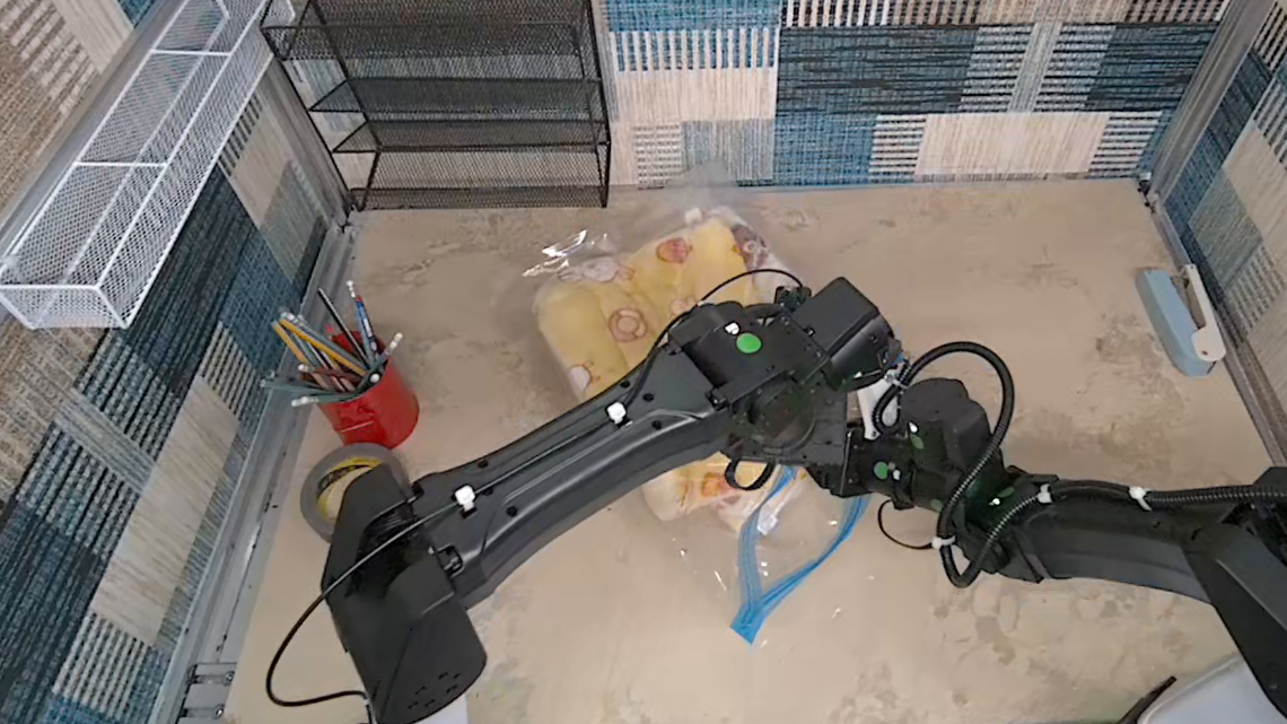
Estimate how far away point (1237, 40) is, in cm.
105.9
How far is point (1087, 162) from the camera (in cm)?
124.6
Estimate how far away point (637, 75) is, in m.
1.122
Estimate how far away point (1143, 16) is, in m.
1.058
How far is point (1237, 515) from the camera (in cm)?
51.3
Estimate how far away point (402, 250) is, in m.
1.188
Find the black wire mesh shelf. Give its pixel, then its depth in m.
(421, 73), 1.115 m
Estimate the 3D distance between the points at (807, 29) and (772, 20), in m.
0.046
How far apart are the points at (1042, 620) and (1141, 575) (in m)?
0.337
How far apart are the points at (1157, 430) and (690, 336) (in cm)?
70.2
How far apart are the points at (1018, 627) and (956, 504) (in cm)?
24.7
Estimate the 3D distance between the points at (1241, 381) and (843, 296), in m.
0.754
